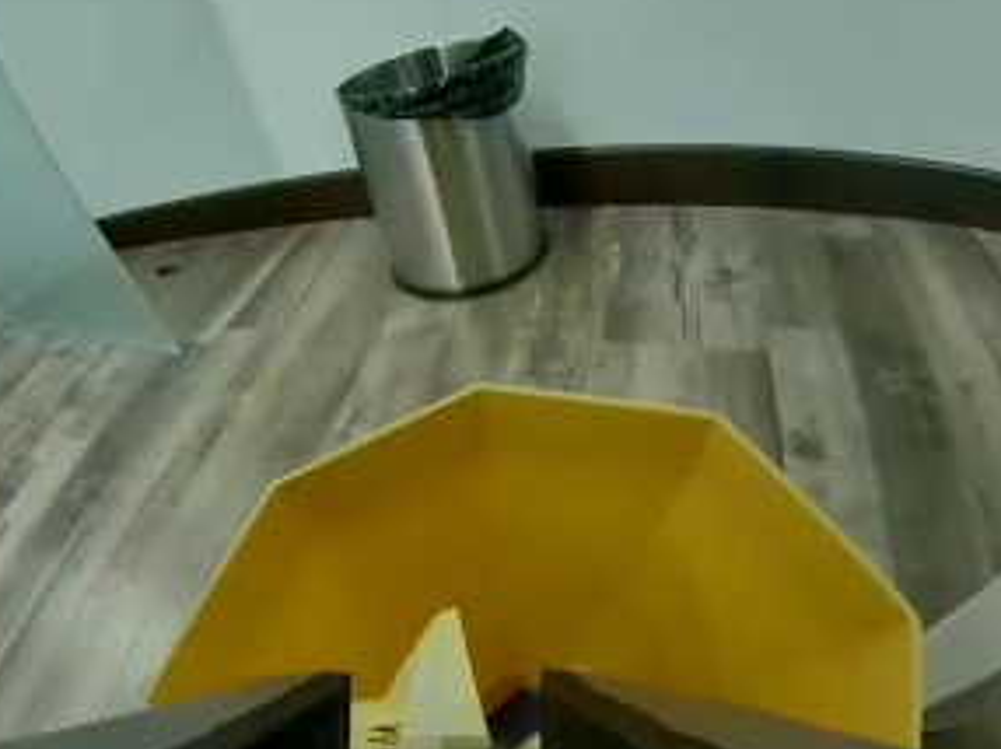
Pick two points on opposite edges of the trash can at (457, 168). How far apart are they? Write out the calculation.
Physical size: about 21.1 cm
Edges: (366, 188), (527, 154)
Size in pixels = sqrt((527 - 366)^2 + (188 - 154)^2) = 165 px
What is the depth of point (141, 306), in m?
0.724
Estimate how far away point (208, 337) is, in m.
0.812
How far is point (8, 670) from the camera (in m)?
0.480
